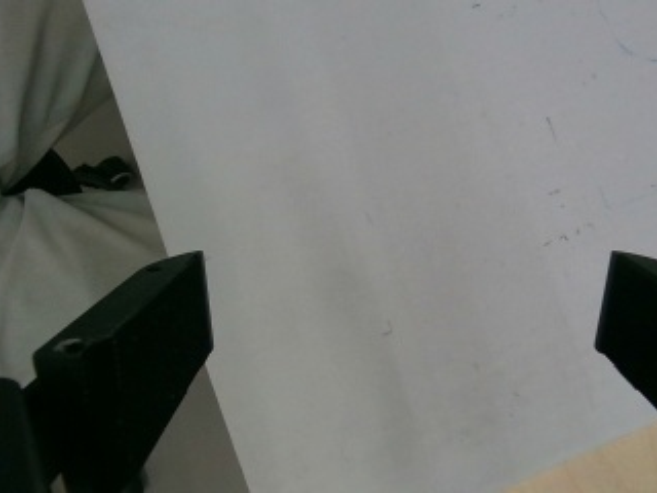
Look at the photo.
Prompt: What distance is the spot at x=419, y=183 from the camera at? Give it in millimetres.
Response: 258 mm

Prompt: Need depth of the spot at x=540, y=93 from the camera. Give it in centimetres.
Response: 26.4 cm

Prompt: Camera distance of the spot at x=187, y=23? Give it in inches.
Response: 10.7 in

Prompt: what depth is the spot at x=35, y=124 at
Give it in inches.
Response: 18.0 in

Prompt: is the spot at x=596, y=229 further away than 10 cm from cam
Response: Yes

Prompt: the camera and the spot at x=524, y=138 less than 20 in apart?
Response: Yes

